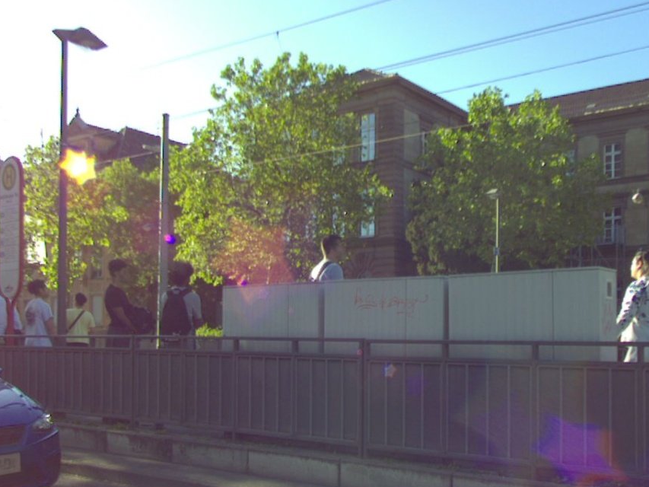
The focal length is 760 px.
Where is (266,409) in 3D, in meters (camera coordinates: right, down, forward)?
(-0.51, 1.42, 6.61)

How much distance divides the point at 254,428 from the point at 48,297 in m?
4.70

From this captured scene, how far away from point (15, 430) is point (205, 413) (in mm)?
1668

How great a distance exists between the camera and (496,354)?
5493 millimetres

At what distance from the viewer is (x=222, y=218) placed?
38714 millimetres

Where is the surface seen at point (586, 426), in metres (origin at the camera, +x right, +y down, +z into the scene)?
(1.75, 1.19, 5.01)

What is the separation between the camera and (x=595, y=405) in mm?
4922

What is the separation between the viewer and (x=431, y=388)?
5.66 metres

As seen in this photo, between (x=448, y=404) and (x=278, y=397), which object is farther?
(x=278, y=397)

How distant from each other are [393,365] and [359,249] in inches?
1580

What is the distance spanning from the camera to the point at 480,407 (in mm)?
5410

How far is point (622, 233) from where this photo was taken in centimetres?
4987

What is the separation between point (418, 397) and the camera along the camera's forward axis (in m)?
5.73

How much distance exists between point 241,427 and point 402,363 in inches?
69.0

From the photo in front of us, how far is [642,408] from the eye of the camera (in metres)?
4.75

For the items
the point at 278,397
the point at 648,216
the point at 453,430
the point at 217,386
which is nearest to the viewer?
the point at 453,430

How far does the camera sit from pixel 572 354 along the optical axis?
5167 mm

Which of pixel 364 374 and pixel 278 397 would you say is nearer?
pixel 364 374

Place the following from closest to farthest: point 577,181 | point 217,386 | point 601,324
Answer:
point 601,324, point 217,386, point 577,181

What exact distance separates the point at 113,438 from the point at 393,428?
3.25m

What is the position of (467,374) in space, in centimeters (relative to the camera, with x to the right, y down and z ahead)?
(104, 93, 550)

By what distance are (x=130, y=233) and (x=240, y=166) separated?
1415 cm
